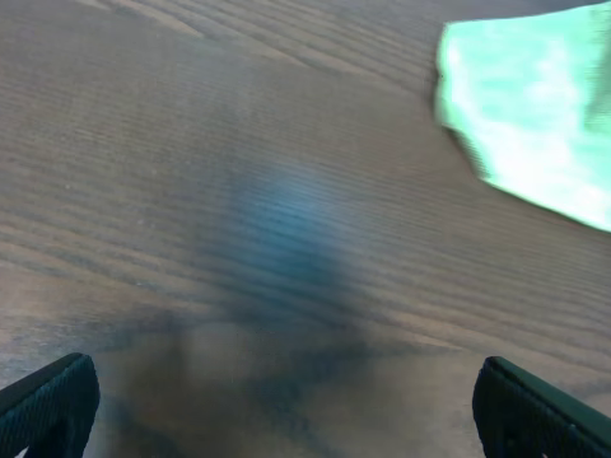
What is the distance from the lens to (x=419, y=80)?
0.318 metres

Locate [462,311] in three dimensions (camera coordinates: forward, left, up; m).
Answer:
(0.233, -0.086, -0.045)

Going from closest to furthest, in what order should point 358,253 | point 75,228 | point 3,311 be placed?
point 3,311, point 75,228, point 358,253

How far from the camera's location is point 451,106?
1.024 feet

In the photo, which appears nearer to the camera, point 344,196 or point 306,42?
point 344,196

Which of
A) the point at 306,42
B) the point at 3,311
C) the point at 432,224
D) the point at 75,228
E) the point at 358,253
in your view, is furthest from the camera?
the point at 306,42

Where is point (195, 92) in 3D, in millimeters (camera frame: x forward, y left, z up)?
(249, 67, 84)

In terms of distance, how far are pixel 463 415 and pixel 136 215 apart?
18.9cm

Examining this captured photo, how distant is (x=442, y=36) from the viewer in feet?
1.168

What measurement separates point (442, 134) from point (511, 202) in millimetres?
66

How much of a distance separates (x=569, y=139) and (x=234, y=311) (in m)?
0.300

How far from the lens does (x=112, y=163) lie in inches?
8.29

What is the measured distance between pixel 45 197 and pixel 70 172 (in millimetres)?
18

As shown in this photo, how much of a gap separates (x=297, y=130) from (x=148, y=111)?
8.9 centimetres

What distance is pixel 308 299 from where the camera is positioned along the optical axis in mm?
209

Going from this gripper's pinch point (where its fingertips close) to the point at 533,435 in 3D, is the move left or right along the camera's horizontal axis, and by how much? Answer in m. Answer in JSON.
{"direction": "right", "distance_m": 0.048}

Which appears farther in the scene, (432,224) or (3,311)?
(432,224)

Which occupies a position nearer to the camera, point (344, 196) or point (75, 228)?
point (75, 228)

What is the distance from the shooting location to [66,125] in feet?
0.698

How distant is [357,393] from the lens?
194 mm

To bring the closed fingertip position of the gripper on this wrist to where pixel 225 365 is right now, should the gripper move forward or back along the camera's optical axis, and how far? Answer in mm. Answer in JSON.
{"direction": "forward", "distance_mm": 87}

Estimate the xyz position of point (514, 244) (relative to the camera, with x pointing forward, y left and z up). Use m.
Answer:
(0.268, -0.132, -0.010)

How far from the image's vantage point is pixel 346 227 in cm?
23.6

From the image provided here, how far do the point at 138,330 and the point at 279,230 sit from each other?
0.283 ft

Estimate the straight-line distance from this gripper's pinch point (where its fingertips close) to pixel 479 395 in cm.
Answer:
4.6

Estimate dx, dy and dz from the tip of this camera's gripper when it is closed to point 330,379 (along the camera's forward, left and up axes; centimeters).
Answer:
(9.9, -1.8, -3.7)

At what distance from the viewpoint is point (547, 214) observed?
290 millimetres
